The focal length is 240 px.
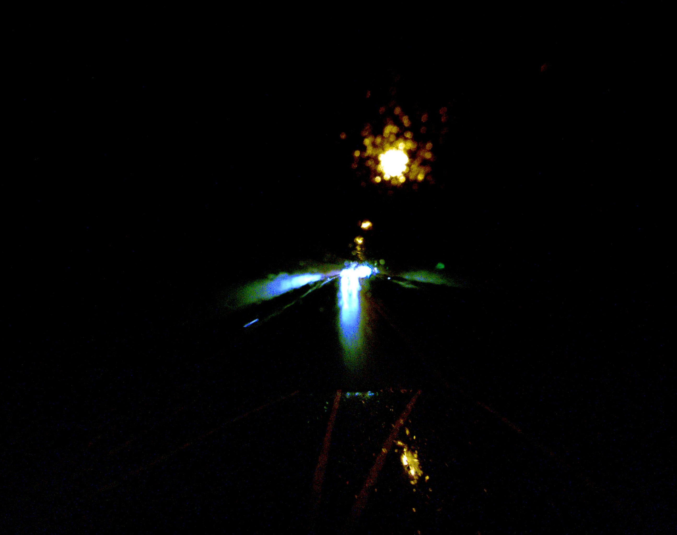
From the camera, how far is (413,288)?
56.8 ft

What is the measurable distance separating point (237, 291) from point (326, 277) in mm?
28226

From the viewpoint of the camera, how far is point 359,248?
139ft

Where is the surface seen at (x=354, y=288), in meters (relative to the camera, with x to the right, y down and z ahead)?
(1.19, 1.44, 19.03)

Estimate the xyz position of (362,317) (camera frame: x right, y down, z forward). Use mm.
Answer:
(751, 1595, 7969)

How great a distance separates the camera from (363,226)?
1951 centimetres

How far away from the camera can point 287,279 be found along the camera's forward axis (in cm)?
1538

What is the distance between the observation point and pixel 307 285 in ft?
69.1

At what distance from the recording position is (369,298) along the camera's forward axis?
12437mm

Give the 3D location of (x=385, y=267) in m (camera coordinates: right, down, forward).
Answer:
(8.84, -0.54, 46.14)

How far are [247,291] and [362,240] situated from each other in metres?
23.0

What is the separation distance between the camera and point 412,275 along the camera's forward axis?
23.8 m

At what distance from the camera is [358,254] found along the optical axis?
195 ft

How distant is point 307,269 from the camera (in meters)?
23.6
